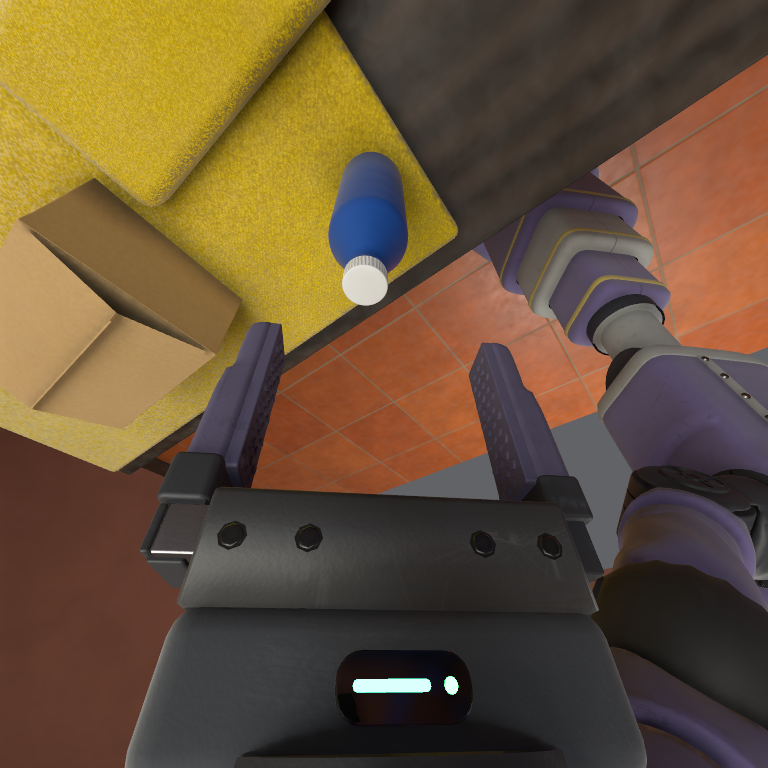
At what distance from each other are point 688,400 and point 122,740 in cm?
272.3

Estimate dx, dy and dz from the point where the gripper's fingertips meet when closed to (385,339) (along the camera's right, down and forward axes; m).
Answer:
(0.008, -0.202, 1.597)

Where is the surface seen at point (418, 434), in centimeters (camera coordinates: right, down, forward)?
(21.8, 32.0, 227.1)

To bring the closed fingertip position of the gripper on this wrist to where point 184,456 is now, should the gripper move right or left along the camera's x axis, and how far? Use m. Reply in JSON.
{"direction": "left", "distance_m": 0.043}

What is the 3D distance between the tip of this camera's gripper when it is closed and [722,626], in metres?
0.176

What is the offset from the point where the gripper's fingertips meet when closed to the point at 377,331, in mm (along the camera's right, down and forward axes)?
(-30, -235, 1562)

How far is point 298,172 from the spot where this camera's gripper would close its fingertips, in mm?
402

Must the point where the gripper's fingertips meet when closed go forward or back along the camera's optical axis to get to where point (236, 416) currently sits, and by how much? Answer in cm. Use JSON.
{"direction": "back", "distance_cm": 3.9}

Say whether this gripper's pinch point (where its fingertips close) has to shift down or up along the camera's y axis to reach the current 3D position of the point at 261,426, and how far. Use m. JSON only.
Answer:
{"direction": "down", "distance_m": 0.024}

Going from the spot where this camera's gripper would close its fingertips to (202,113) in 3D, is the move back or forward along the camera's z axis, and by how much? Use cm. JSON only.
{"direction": "forward", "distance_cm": 23.4}

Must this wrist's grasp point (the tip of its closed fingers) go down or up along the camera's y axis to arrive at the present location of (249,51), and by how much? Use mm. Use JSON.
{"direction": "up", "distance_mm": 295}

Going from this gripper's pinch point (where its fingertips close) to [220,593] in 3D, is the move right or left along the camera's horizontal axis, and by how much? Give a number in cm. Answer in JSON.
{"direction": "left", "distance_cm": 2.4}

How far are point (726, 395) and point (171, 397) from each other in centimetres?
88.8

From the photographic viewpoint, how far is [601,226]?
2.463 ft

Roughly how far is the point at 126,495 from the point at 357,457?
144.2 cm

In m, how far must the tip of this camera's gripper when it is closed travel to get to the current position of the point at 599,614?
0.169

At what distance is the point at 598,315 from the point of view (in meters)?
0.661

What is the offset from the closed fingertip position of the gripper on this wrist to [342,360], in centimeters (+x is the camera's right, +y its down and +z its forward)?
(-21.0, -10.7, 169.3)

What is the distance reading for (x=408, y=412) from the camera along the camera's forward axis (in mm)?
2117

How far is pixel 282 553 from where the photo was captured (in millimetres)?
60
